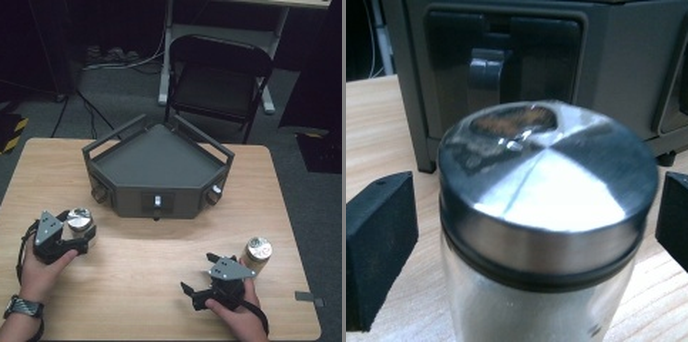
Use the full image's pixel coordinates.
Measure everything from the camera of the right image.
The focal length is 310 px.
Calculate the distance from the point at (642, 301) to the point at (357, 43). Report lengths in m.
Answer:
approximately 2.074m
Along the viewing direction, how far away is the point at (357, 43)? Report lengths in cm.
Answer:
approximately 176.2cm
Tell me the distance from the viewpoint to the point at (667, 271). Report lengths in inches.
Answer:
approximately 4.6in
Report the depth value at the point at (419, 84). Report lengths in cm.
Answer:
approximately 15.1cm
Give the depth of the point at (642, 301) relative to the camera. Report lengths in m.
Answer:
approximately 0.108m
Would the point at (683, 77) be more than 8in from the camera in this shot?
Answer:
nope
